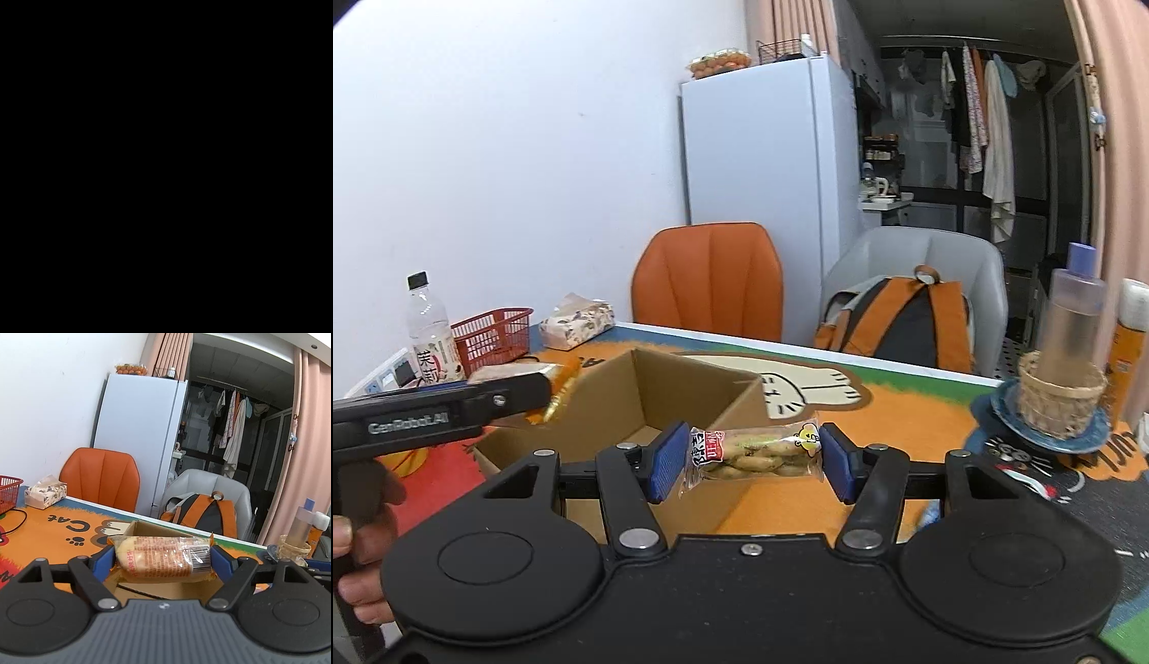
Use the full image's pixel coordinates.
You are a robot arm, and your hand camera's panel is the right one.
Can you tell me which is farther away, the point at (687, 525) or the point at (689, 206)? the point at (689, 206)
How far is the bottle at pixel (1063, 378) to the box at pixel (649, 404)? Roughly is fine. Say it as you would aloud. forty-five centimetres
How far away does the point at (756, 473) sit from the point where this was shot? Roughly is fine. Say it as you would aloud. twelve centimetres
